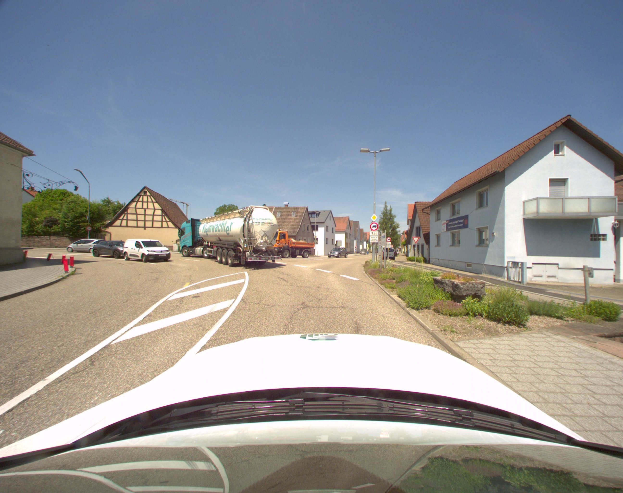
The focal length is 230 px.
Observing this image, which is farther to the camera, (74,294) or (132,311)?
(74,294)

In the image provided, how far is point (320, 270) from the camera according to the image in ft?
44.5

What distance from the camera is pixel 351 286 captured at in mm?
8610

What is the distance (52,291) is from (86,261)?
48.3 ft

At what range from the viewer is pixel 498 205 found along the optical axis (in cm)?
1431

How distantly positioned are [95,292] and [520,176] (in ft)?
68.2

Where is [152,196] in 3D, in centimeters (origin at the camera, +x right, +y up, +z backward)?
(-2230, 655, -3178)

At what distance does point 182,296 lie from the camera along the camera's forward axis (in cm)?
704

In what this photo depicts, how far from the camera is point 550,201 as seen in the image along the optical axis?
41.1ft

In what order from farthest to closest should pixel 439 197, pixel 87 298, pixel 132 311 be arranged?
pixel 439 197 → pixel 87 298 → pixel 132 311

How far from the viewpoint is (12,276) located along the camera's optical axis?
10110mm

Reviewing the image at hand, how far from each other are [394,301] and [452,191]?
18121mm

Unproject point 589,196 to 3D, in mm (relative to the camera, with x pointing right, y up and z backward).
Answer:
(14382, 2498, -12237)

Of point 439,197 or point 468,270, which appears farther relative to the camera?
point 439,197

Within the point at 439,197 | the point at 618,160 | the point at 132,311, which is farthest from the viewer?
the point at 439,197

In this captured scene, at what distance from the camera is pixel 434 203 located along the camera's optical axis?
2278cm

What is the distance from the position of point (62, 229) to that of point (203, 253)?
2289 centimetres

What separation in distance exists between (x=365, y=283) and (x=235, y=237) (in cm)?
942

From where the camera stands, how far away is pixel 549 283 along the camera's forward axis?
41.6ft

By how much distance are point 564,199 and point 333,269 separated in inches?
509

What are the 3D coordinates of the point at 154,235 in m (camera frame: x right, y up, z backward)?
(-22.14, 1.27, -32.00)

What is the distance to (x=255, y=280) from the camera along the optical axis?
10.0 meters

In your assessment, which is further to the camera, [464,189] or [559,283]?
[464,189]
